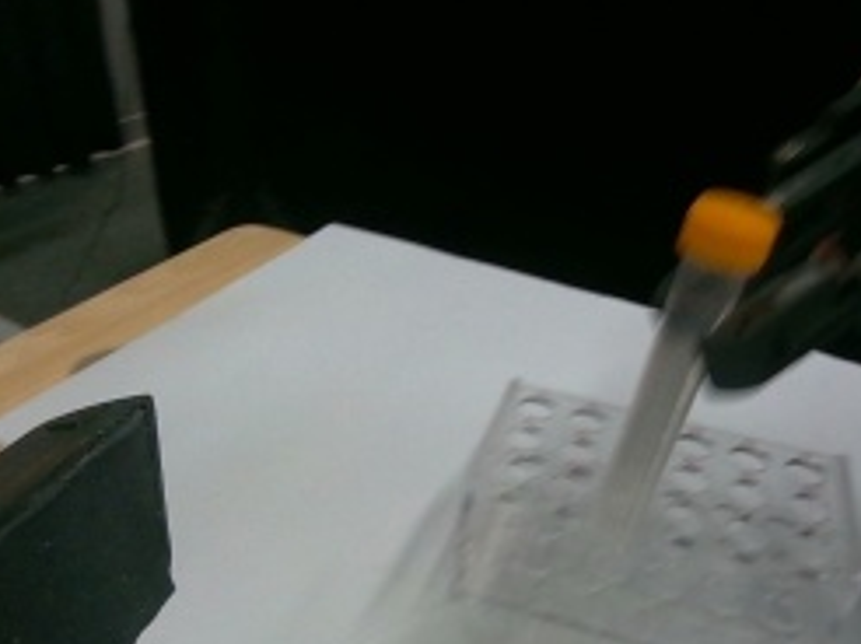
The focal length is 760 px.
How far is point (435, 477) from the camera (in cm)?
41.3
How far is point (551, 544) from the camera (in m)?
0.32
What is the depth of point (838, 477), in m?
0.32
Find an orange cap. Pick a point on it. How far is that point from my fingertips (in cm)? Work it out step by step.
Where the fingertips would meet: pixel (523, 450), depth ≈ 11.4 cm
Orange cap: pixel (733, 222), depth ≈ 18.9 cm
Forward = object depth − fingertip depth = 18.9 − 11.4 = 7.5 cm
Right of the fingertips ≈ 5.9 cm
Down from the fingertips ≈ -5.2 cm
Total distance = √(forward² + right² + down²) = √(7.5² + 5.9² + (-5.2)²) = 10.9 cm
